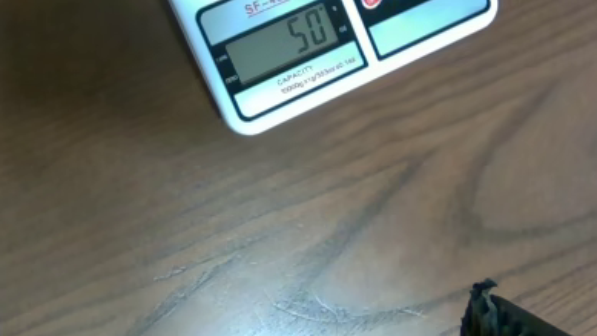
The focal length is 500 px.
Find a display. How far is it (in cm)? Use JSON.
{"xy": [296, 37], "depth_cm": 23.1}
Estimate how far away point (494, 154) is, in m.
0.26
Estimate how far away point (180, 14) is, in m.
0.22
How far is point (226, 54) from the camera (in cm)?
22.5
